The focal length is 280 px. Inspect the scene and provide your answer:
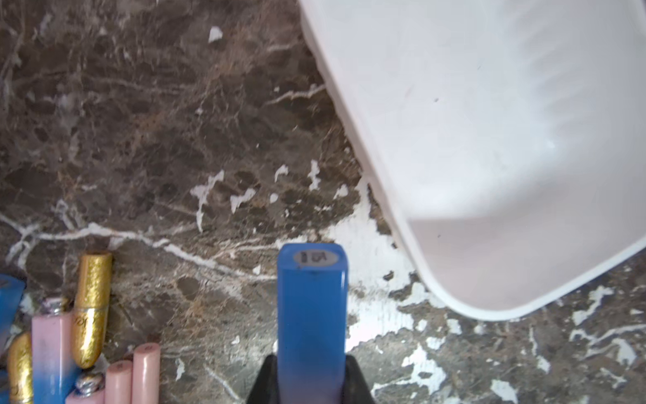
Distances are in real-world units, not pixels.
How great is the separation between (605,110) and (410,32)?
0.453 feet

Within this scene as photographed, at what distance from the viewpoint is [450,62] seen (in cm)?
21.4

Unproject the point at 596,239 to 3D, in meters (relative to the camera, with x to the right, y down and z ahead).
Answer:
(0.170, 0.022, 0.181)

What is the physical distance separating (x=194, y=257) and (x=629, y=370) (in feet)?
1.195

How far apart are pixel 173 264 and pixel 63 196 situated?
88 mm

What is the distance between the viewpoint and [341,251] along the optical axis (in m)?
0.082

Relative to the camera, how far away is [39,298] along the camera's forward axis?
0.187m

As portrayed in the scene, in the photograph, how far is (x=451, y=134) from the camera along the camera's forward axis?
215mm

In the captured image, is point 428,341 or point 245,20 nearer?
point 245,20

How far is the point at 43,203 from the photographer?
18.6cm

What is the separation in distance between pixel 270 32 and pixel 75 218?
0.186 metres

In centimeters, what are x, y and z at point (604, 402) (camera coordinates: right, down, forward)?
(23.4, 15.6, 23.8)

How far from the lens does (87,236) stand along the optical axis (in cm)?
18.9

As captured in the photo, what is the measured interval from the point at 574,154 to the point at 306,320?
0.245m

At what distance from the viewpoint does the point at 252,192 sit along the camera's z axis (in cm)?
20.1

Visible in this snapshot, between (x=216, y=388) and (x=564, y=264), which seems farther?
(x=216, y=388)

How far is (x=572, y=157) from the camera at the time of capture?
0.218 m

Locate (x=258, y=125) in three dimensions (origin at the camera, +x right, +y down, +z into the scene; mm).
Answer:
(-48, -51, 201)

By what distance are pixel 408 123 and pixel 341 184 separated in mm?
65

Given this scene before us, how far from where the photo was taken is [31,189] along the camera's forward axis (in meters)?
0.185
